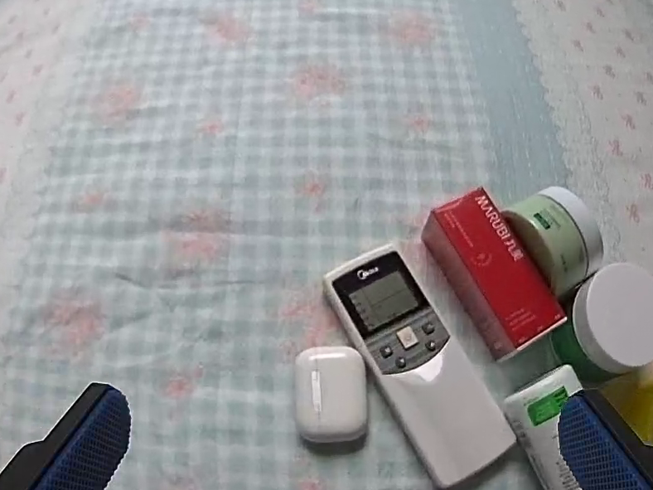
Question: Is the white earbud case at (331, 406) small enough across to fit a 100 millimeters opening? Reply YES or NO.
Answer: YES

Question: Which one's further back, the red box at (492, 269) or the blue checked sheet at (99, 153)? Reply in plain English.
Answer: Of the red box at (492, 269) and the blue checked sheet at (99, 153), the more remote from the camera is the blue checked sheet.

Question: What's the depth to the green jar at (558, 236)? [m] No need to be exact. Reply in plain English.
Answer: The green jar at (558, 236) appears at a camera distance of 0.30 meters.

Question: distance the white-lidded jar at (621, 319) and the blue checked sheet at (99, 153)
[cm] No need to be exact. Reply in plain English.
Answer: As the crow flies, the white-lidded jar at (621, 319) to the blue checked sheet at (99, 153) is 40 centimeters.

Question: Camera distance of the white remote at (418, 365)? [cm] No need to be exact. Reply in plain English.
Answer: Seen from the camera, the white remote at (418, 365) lies at a depth of 31 centimeters.

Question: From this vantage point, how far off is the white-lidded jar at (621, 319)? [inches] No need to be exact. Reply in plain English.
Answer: The distance between the lens and the white-lidded jar at (621, 319) is 11 inches.

